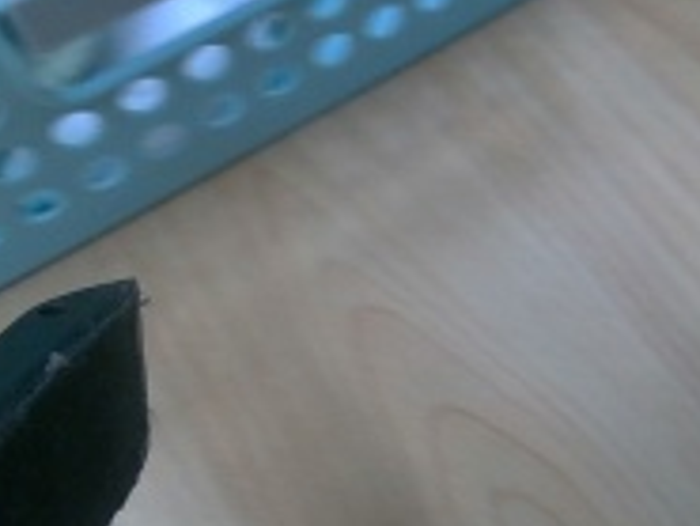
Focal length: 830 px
The surface at column 35, row 259 — depth?
Answer:
19.3 centimeters
The surface at column 595, row 524 — depth?
Answer:
15.8 centimeters
The surface at column 300, row 380 — depth?
Answer:
17.8 centimeters
The surface at column 96, row 486 — depth?
Answer:
8.4 centimeters
The surface at column 539, row 410 — depth?
Answer:
17.1 centimeters
The surface at column 5, row 493 — depth?
Answer:
6.8 centimeters
Tell me if the surface at column 645, row 350 is nearer to the camera than 11 centimeters. True or false?
Answer:
false
